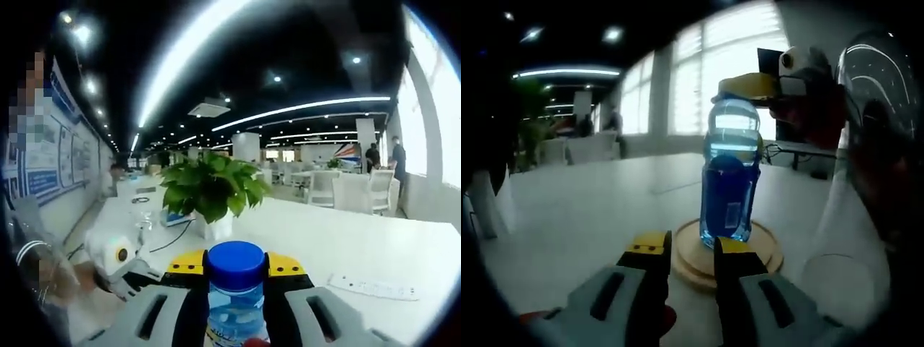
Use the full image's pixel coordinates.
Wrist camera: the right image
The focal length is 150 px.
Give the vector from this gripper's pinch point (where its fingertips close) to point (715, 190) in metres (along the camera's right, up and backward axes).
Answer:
(0.023, 0.027, -0.035)

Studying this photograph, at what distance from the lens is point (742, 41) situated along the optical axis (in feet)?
4.030

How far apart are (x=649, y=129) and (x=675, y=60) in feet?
4.372

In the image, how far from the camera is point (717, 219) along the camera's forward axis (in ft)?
0.545

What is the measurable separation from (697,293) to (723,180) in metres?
0.130

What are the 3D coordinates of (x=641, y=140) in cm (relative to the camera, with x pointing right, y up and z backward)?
(-112.7, 56.1, -293.2)

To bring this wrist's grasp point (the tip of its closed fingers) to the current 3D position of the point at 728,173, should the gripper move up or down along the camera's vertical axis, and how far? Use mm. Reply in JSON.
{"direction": "up", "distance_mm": 45}

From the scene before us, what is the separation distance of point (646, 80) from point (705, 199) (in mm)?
3158

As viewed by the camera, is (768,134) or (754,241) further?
(768,134)

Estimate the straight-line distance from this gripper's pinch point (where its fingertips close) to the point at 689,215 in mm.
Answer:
193

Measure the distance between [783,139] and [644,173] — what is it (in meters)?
0.915

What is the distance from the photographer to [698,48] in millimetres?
1652

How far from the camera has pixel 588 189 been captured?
16.14 inches

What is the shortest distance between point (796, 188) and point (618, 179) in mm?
691

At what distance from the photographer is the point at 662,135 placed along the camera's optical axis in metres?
2.445

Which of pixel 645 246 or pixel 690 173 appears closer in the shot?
pixel 645 246

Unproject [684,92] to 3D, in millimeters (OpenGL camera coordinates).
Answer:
(-170, 1054, -1957)

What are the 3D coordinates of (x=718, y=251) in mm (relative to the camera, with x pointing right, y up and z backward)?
(15, -58, -94)

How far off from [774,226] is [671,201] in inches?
9.89

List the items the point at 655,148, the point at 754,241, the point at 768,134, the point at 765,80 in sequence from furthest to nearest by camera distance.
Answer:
the point at 655,148 → the point at 768,134 → the point at 754,241 → the point at 765,80

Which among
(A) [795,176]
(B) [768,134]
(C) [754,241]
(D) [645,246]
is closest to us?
(D) [645,246]

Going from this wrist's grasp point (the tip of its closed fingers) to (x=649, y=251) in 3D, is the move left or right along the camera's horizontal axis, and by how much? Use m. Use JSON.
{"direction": "left", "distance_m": 0.028}

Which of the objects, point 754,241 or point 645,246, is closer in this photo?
point 645,246

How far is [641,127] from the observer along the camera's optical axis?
9.395 feet

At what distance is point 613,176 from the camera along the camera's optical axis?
57.6 cm

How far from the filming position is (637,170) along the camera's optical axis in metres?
0.708

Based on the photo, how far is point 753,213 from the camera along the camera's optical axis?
0.319 m
